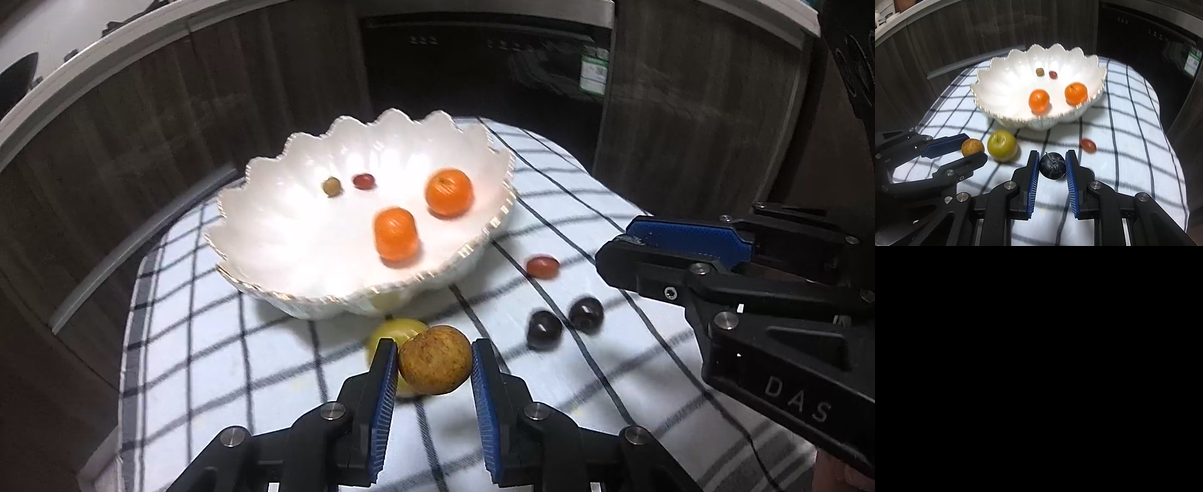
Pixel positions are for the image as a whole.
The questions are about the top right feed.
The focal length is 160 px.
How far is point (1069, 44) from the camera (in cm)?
83.3
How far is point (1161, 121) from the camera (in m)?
0.52
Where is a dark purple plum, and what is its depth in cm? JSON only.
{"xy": [1052, 165], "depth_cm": 11.0}
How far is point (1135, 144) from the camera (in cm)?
24.2
